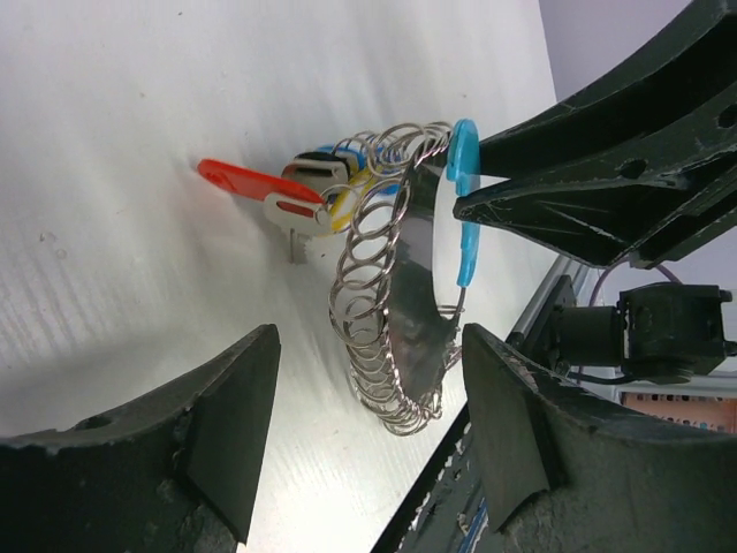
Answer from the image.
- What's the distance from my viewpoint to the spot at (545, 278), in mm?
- About 508 millimetres.
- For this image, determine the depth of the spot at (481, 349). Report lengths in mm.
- That's 121 millimetres.
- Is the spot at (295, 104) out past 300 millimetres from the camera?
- no
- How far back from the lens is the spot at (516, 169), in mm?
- Around 226 millimetres.
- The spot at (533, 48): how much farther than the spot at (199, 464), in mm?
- The gap is 460 millimetres.
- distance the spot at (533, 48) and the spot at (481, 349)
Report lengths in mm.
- That's roughly 538 millimetres.
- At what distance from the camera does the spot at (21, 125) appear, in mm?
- Its depth is about 121 millimetres.
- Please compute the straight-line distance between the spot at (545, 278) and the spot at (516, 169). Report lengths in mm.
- About 311 millimetres.
